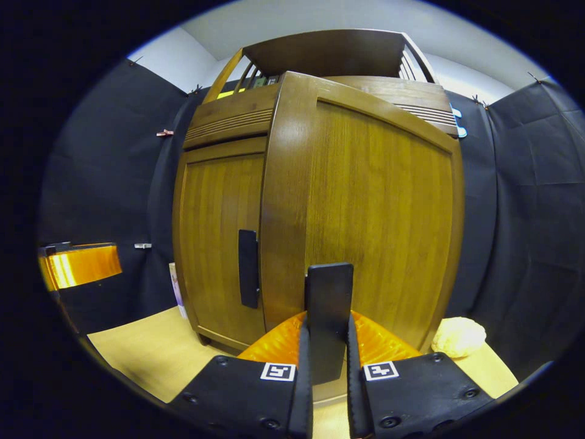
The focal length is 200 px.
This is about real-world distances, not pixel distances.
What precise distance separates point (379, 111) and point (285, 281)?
0.628ft

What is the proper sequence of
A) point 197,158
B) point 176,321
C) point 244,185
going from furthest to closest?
point 176,321
point 197,158
point 244,185

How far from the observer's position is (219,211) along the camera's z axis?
34.8 centimetres

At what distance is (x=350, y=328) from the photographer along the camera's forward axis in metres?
0.10

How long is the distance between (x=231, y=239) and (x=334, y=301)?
0.876 ft

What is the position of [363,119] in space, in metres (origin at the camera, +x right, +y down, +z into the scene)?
(0.060, -0.105, 0.148)

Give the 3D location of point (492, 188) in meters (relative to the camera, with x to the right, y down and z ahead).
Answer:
(1.023, -0.205, 0.597)

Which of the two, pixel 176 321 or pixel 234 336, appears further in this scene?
pixel 176 321

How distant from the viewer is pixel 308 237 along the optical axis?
141 mm

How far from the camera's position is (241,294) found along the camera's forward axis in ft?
0.97

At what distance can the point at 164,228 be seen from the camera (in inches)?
35.60

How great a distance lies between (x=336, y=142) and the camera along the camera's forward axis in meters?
0.14

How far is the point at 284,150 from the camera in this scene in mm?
132

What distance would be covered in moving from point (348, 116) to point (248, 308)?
38.3 cm

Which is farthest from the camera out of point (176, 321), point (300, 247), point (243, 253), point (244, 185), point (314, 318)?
point (176, 321)

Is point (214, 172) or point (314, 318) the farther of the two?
point (214, 172)

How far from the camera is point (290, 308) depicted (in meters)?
0.14

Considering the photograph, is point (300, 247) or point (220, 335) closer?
point (300, 247)

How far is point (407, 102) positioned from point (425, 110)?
0.114ft

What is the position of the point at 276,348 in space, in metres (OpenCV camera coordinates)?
(-0.013, 0.080, 0.086)

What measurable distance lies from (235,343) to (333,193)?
45.4 cm

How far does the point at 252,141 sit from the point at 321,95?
0.22 m

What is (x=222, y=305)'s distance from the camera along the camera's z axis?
0.36 metres
